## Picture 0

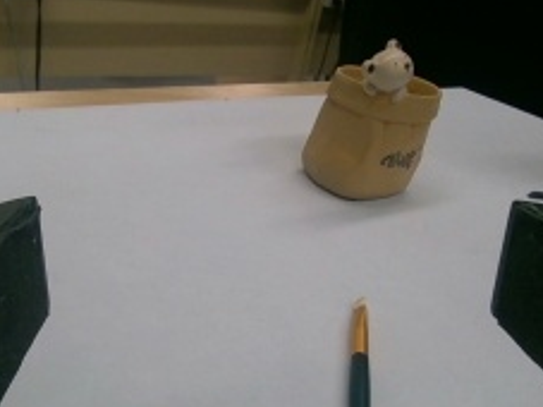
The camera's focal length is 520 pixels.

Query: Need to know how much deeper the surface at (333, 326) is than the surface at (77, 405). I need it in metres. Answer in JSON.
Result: {"result_m": 0.071}
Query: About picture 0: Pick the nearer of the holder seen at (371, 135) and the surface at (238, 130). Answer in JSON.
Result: {"result": "holder seen at (371, 135)"}
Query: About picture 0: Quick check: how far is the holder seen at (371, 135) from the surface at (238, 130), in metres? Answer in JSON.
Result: {"result_m": 0.137}
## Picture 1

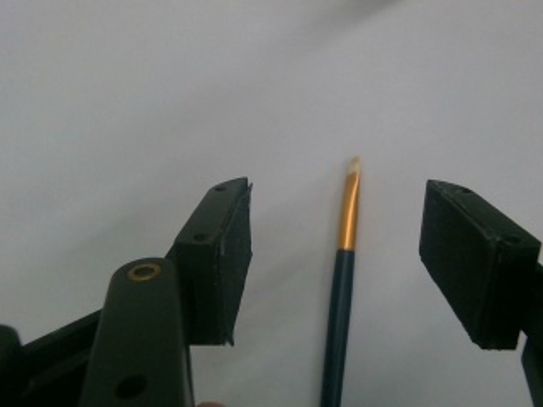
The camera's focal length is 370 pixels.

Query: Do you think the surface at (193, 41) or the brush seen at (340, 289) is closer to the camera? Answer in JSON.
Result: {"result": "brush seen at (340, 289)"}
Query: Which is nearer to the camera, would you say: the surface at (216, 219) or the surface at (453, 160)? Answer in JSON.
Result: {"result": "surface at (216, 219)"}
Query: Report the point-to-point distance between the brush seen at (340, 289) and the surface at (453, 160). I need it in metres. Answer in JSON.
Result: {"result_m": 0.083}
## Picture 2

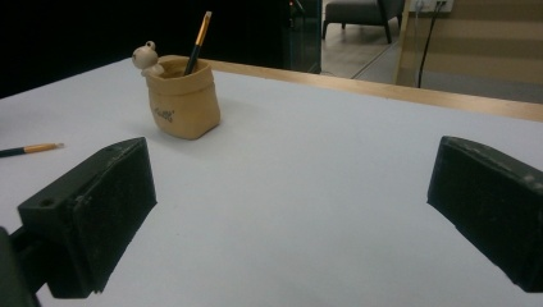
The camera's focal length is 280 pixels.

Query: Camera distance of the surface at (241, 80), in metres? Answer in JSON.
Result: {"result_m": 0.487}
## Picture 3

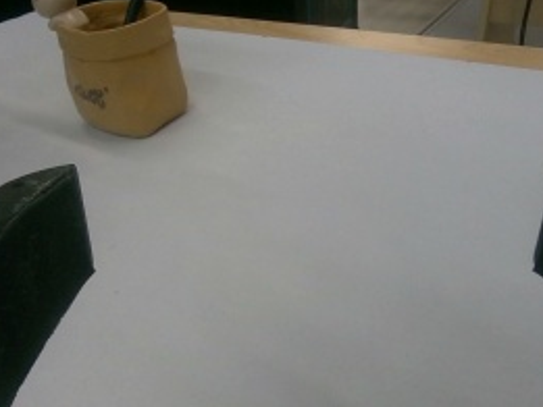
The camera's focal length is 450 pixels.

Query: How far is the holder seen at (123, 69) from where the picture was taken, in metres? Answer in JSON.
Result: {"result_m": 0.289}
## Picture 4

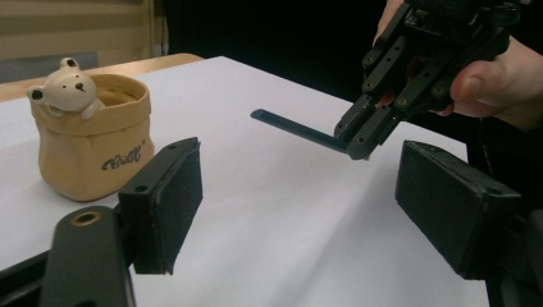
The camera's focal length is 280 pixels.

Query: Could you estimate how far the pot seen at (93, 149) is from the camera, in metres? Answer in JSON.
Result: {"result_m": 0.196}
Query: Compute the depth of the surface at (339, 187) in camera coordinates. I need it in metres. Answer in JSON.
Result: {"result_m": 0.295}
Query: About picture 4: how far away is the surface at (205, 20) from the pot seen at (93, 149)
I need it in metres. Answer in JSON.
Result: {"result_m": 1.266}
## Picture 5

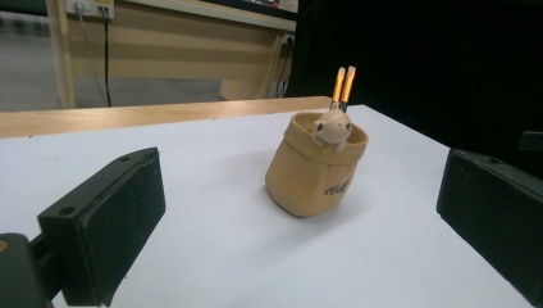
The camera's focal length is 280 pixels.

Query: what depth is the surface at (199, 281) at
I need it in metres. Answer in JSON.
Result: {"result_m": 0.178}
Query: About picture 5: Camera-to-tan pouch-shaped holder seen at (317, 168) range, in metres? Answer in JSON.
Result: {"result_m": 0.231}
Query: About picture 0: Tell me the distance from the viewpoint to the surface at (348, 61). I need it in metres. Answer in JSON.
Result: {"result_m": 1.709}
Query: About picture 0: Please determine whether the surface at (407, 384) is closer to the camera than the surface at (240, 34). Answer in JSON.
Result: {"result": true}
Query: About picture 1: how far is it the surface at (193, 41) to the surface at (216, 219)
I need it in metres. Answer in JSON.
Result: {"result_m": 0.144}
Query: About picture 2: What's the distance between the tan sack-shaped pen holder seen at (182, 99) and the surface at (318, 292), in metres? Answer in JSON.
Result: {"result_m": 0.232}
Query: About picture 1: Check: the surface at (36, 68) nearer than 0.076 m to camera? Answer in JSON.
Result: {"result": false}
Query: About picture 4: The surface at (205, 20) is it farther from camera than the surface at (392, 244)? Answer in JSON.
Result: {"result": true}
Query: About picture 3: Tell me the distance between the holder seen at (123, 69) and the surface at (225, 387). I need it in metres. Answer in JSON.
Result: {"result_m": 0.211}
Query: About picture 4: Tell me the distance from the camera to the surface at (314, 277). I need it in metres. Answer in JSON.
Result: {"result_m": 0.200}
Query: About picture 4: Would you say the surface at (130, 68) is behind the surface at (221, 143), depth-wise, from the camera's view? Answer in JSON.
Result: {"result": true}
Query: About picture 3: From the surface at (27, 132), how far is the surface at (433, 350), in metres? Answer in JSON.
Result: {"result_m": 0.325}
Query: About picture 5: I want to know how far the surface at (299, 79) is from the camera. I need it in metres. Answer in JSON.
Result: {"result_m": 1.566}
